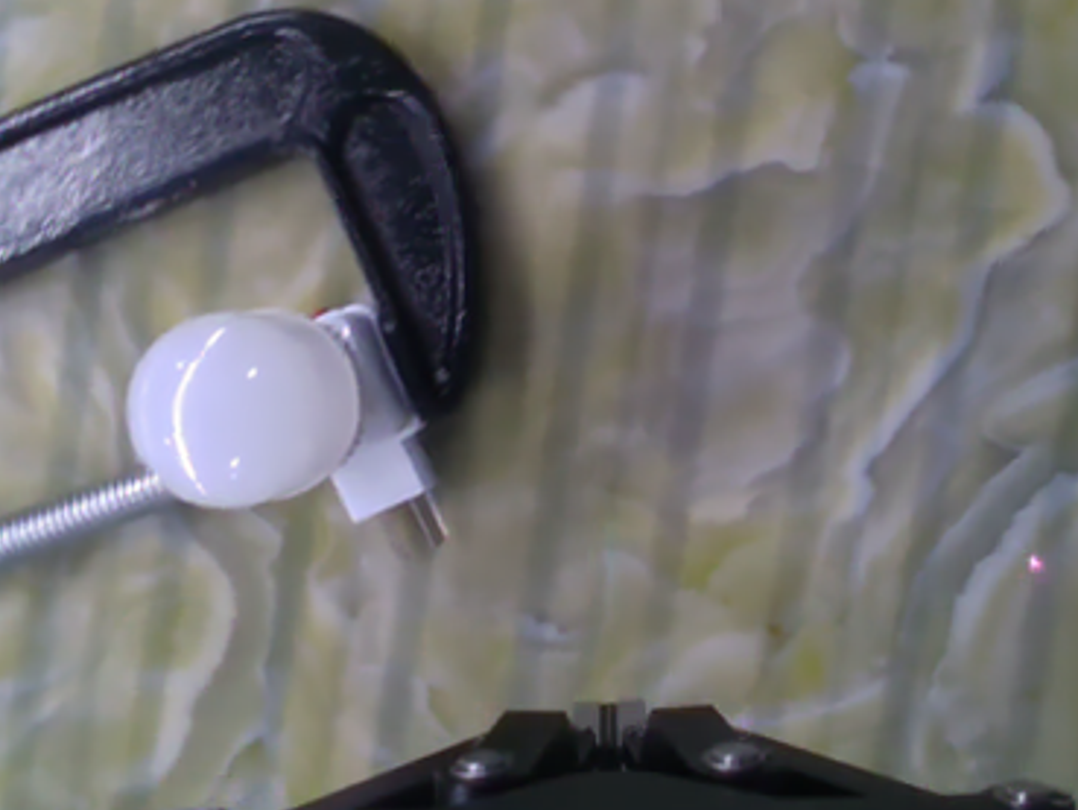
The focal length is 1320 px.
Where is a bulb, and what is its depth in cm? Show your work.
Pixel: (246, 378)
Edges: (127, 410), (357, 410)
Apparent span = 357 − 127 = 230 px
Actual span ≈ 5.5 cm
Depth = focal length × actual span ÷ apparent span = 1320 × 5.5 ÷ 230 = 31.6 cm
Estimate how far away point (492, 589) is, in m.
0.427
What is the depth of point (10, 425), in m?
0.433
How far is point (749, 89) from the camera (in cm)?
41.8
